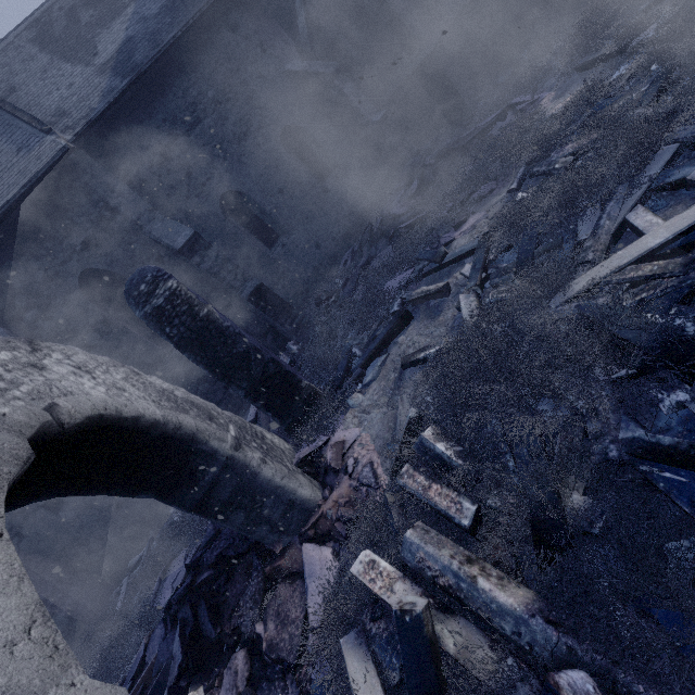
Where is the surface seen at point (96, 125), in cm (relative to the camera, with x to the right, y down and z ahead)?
(-631, -558, 873)

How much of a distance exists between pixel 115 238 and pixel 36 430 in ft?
27.1

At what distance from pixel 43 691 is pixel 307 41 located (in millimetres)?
14306

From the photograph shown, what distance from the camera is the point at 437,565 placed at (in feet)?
7.91

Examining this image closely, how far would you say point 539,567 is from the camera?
7.30 feet

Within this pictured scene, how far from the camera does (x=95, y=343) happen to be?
872 cm

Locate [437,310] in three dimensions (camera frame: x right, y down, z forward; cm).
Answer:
(142, -59, 550)

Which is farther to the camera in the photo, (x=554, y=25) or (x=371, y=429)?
(x=554, y=25)

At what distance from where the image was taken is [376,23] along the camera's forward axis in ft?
34.8

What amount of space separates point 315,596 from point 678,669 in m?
3.01

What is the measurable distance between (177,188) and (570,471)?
10821 mm

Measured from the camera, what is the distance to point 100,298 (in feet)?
29.5

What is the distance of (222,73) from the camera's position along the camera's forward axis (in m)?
9.82

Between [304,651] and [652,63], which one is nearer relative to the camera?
[304,651]

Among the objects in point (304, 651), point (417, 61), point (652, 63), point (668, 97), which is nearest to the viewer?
point (304, 651)

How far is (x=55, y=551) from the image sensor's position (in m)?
8.66

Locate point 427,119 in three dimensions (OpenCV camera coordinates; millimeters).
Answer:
(2634, -7508, 11469)

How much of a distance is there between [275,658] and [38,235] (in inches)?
388

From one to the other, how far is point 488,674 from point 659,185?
14.5 ft

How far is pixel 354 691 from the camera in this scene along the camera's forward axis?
7.72ft

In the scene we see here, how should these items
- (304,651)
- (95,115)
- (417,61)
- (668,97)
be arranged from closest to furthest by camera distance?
(304,651)
(668,97)
(95,115)
(417,61)

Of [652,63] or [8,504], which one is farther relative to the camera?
[652,63]

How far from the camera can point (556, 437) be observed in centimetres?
271
